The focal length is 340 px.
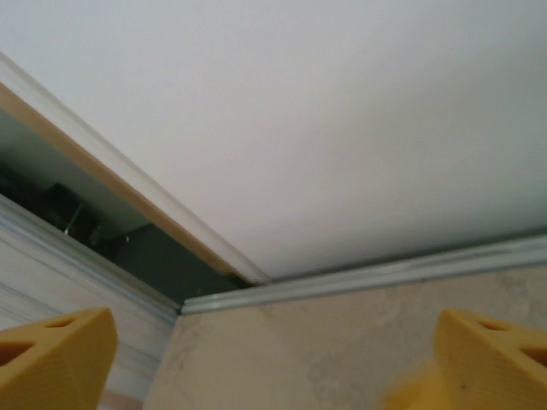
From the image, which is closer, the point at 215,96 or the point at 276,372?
the point at 215,96

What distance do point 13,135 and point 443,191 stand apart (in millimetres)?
3496

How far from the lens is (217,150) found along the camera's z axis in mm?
574

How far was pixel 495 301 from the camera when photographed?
1.554 feet

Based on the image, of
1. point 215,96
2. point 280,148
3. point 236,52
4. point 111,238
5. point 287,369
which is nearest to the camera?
point 236,52

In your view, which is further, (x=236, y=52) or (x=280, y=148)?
(x=280, y=148)

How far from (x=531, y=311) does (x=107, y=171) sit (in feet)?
2.433

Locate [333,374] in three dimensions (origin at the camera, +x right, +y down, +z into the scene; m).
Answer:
(0.103, 0.283, 0.551)

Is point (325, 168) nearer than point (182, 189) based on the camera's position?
Yes

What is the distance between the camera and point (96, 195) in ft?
10.967

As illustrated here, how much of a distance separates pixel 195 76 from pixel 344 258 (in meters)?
0.477

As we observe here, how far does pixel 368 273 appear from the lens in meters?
0.639

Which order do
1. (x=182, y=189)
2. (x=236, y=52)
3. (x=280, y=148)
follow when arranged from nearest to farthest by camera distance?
(x=236, y=52) < (x=280, y=148) < (x=182, y=189)

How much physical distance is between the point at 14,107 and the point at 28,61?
114 millimetres

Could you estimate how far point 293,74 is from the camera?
440mm

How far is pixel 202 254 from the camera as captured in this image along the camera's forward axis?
0.848 meters

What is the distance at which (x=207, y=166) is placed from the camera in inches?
24.04

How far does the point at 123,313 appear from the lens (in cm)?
86.8

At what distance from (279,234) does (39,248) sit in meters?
0.543

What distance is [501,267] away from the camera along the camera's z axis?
19.59 inches

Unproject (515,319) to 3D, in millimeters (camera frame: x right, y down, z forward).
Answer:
(326, 155, 446)

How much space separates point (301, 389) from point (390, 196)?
362mm

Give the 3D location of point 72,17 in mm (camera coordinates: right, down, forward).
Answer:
(-266, -248, 445)
